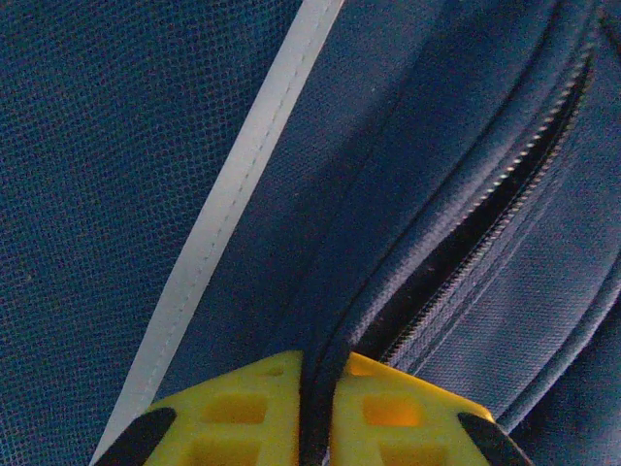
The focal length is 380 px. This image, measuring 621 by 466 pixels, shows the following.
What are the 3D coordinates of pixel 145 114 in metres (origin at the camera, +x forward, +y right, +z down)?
(0.102, -0.045, -0.032)

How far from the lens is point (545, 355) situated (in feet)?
0.359

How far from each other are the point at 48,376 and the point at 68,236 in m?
0.043

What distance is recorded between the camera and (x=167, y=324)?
107mm

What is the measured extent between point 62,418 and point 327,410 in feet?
0.287

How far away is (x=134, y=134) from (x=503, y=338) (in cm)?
12.0

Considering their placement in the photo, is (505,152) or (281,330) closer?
(505,152)

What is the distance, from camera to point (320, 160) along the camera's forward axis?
0.104 meters

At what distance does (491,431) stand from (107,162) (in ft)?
0.360

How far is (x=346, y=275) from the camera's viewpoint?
0.087 m

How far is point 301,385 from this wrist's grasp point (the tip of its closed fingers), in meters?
0.014

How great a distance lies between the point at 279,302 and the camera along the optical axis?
4.27 inches

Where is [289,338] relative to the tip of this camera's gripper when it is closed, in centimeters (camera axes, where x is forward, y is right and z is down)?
(0.7, -0.7, -0.6)

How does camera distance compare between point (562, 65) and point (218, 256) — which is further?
point (218, 256)

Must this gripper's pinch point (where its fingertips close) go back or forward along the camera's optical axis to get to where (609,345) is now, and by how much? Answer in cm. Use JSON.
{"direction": "forward", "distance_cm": 2.1}

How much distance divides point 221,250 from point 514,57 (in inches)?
3.35

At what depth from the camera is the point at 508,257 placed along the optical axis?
10.6 centimetres

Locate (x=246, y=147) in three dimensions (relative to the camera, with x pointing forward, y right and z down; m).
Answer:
(0.101, -0.017, -0.023)

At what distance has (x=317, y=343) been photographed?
82 millimetres

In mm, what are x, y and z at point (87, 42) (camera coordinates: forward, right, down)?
(101, -60, -52)

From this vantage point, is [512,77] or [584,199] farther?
[584,199]

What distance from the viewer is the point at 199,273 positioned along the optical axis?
0.348ft

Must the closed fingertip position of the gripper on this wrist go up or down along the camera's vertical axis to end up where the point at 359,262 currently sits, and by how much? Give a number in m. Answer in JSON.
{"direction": "up", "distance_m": 0.027}

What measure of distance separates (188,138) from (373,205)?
0.052 metres

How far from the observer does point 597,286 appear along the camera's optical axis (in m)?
0.107
